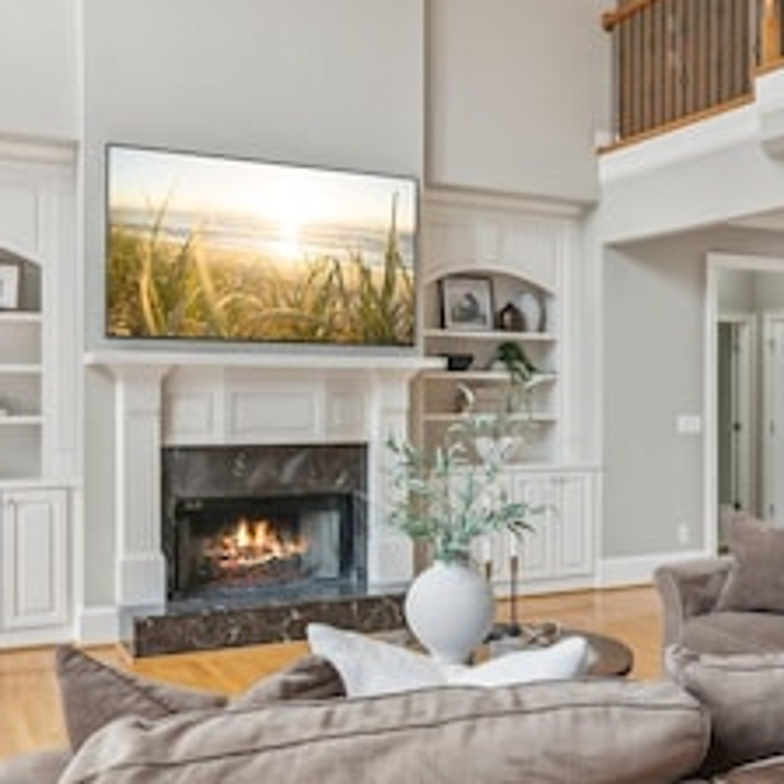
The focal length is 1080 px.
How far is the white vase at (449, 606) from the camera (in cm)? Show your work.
Opposite edges: (450, 560), (450, 665)
Physical size ≈ 33.1 cm
Size in the image = 665 − 560 = 105 px
Depth = focal length × physical size ÷ size in the image = 1080 × 33.1 ÷ 105 = 340.5 cm
